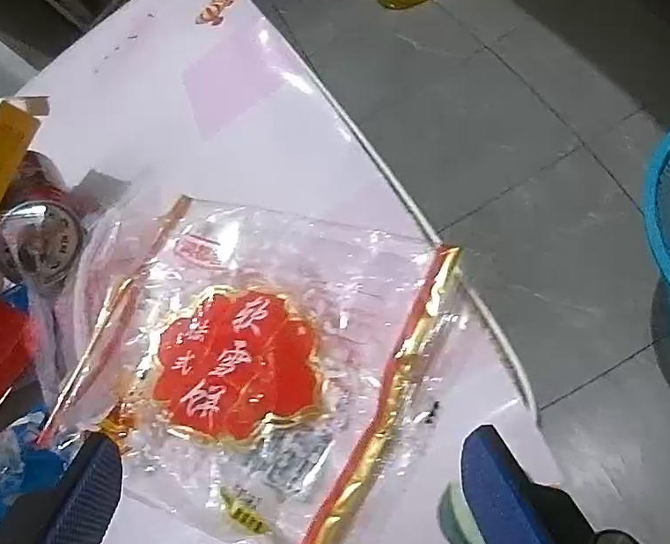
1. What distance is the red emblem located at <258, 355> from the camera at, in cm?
Depth: 19.5cm.
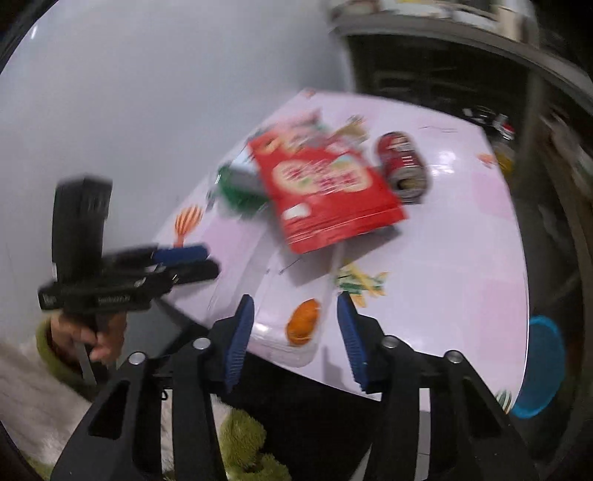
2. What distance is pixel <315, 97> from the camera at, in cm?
Depth: 61.2cm.
